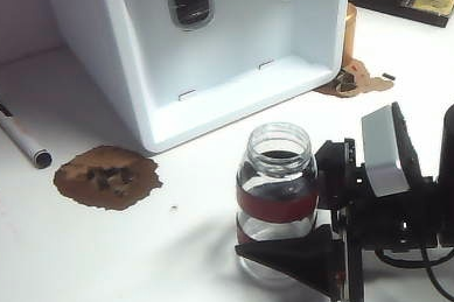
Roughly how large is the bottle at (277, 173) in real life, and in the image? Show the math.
Actual size ≈ 8.5 cm
Endpoints: (277, 123), (277, 239)
Apparent size = 239 − 123 = 116 px
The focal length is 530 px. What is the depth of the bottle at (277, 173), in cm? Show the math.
Distance = focal length × actual size ÷ apparent size = 530 × 8.5 ÷ 116 = 38.8 cm
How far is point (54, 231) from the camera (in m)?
0.489
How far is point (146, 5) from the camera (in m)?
0.468
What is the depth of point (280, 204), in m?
0.367
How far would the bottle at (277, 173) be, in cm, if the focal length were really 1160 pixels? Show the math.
Distance = focal length × actual size ÷ apparent size = 1160 × 8.5 ÷ 116 = 85.0 cm
